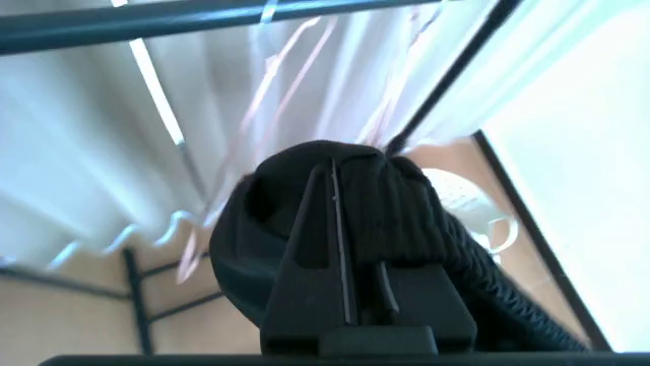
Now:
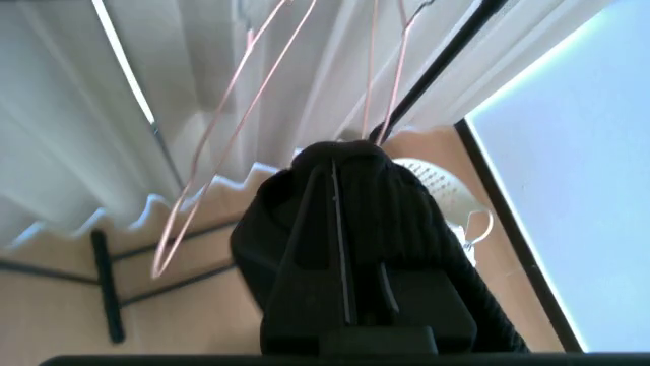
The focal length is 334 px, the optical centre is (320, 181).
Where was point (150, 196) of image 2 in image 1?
[177, 213]
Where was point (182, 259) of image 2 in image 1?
[204, 276]
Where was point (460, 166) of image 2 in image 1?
[480, 175]
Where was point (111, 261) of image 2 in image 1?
[140, 278]
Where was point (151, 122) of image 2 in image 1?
[177, 142]
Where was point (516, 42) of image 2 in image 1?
[528, 51]
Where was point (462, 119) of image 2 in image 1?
[479, 130]
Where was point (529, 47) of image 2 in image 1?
[543, 55]
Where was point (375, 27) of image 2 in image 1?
[386, 45]
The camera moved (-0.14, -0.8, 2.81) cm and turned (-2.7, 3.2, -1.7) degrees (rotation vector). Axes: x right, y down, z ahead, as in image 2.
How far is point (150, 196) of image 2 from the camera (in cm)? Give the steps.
Same point in image 1: (177, 213)
Lens distortion: small
Corrected for the turn = (177, 213) rotated by (2.7, -3.2, 1.7) degrees = (154, 193)
Disparity in x = 154 − 150 = 4 px, too small to triangulate
Depth by eye ≈ 131.6 cm
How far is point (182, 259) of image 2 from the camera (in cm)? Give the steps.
Same point in image 1: (204, 276)
Lens distortion: small
Corrected for the turn = (204, 276) rotated by (2.7, -3.2, 1.7) degrees = (182, 257)
Disparity in y = 257 − 259 = -2 px, too small to triangulate
Depth by eye ≈ 126.5 cm
